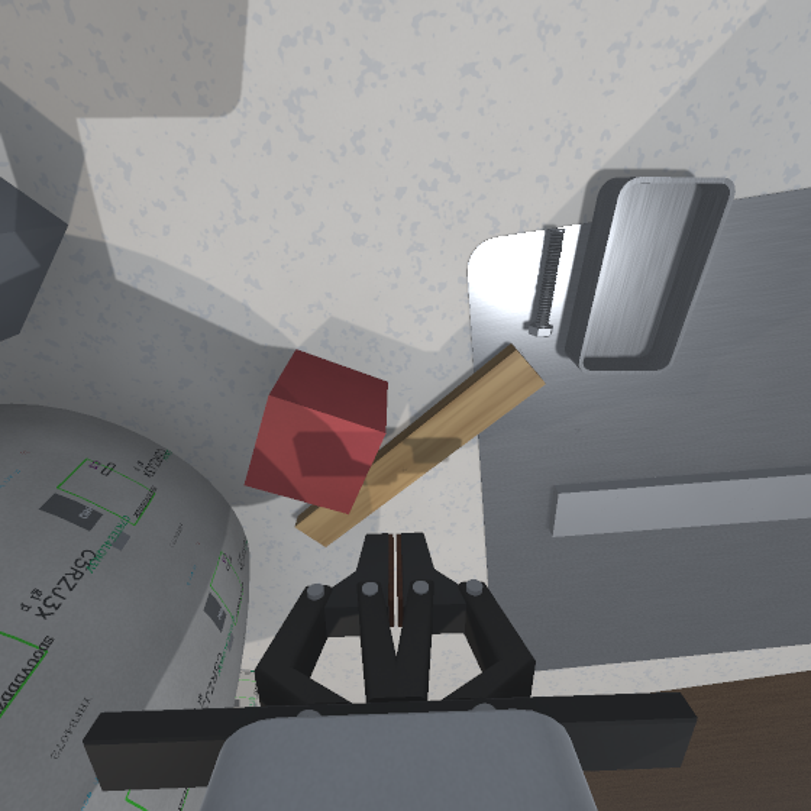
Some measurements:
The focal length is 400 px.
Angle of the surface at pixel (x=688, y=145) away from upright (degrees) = 90
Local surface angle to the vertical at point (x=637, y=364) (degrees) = 3
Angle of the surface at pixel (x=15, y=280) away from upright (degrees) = 0
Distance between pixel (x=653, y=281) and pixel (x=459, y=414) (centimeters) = 8.5
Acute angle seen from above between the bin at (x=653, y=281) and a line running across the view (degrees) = 90
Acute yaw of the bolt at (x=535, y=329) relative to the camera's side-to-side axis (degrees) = 90
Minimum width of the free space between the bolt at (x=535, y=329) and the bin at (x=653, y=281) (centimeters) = 0.8
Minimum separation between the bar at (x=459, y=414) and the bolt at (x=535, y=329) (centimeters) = 0.7
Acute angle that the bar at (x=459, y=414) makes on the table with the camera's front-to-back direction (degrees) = 49
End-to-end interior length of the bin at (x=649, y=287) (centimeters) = 6.0
